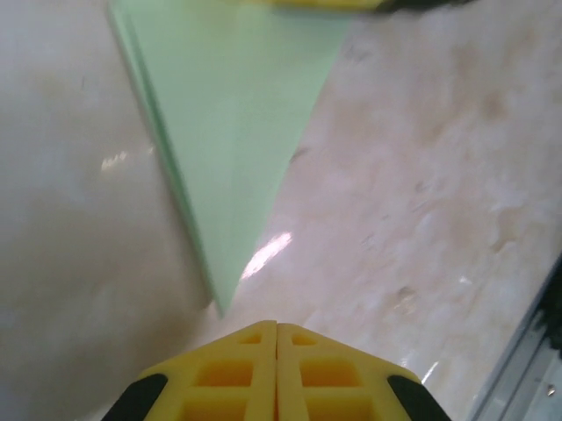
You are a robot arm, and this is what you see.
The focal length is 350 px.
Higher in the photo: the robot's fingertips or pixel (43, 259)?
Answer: pixel (43, 259)
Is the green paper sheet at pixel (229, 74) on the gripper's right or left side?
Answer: left
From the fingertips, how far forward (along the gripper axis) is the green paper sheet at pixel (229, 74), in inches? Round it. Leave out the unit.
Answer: 2
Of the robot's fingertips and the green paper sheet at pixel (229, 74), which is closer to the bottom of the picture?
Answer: the robot's fingertips
